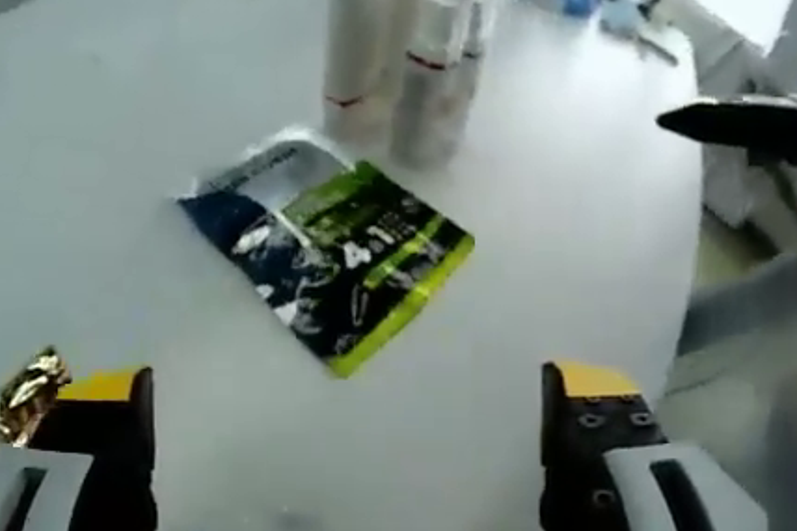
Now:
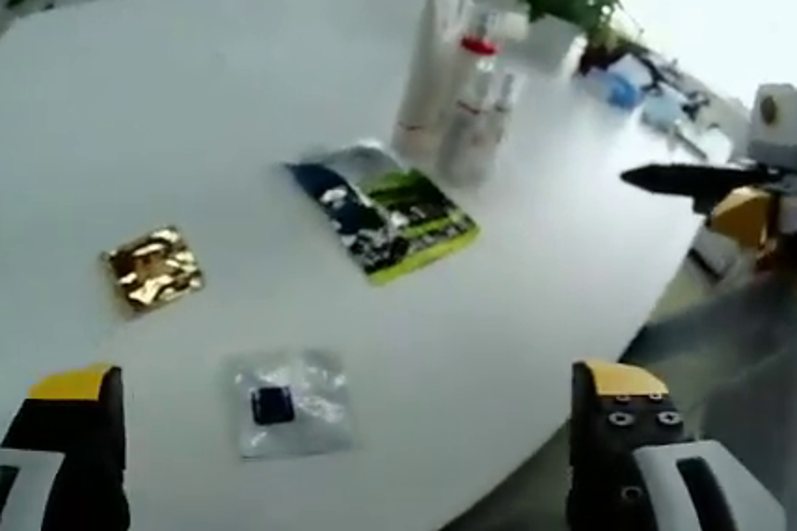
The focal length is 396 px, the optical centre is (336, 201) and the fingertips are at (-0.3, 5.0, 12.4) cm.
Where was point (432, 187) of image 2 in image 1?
[391, 184]
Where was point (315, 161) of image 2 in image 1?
[222, 184]
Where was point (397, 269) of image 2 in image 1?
[368, 343]
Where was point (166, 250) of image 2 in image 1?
[50, 387]
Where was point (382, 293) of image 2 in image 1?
[352, 386]
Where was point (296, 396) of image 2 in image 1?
out of view
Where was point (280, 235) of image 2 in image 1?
[194, 314]
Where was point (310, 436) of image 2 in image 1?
out of view
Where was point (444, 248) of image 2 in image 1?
[429, 285]
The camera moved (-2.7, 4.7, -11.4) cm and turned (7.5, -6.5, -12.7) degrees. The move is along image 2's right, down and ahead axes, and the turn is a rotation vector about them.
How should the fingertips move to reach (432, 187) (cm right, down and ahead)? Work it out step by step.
Match in image 1: (391, 184)
Lens distortion: small
Corrected for the turn = (391, 184) rotated by (-7.5, 6.5, 12.7) degrees = (434, 254)
Shift in y = 254 - 187 = 67 px
Pixels from centre = 254 - 201 = 53 px
Depth = (focal length * move down - pixels from centre * move ahead) / shift = (396 * 4.7 - 53 * (-11.4)) / 67 = (1861.2 - (-604.2)) / 67 = 2465.4 / 67 = 36.8 cm
Right of the camera ≈ 9.1 cm
Down from the camera ≈ -1.3 cm
From the fingertips = (right, down, depth) - fingertips = (9.1, -1.3, 36.8) - (-0.3, 5.0, 12.4) = (9.4, -6.3, 24.4) cm
Between the fingers? no
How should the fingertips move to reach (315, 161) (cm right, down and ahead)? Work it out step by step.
Match in image 1: (222, 184)
Lens distortion: small
Corrected for the turn = (222, 184) rotated by (-7.5, 6.5, 12.7) degrees = (270, 216)
Shift in y = 216 - 161 = 55 px
Pixels from centre = 216 - 201 = 15 px
Depth = (focal length * move down - pixels from centre * move ahead) / shift = (396 * 4.7 - 15 * (-11.4)) / 55 = (1861.2 - (-171)) / 55 = 2032.2 / 55 = 36.9 cm
Right of the camera = (x - centre x) * depth / focal length = (315 - 336) * 36.9 / 396 = -2.0 cm
Down from the camera = (y - centre y) * depth / focal length = (161 - 201) * 36.9 / 396 = -3.7 cm
From the fingertips = (right, down, depth) - fingertips = (-2.0, -3.7, 36.9) - (-0.3, 5.0, 12.4) = (-1.7, -8.7, 24.5) cm
Between the fingers? no
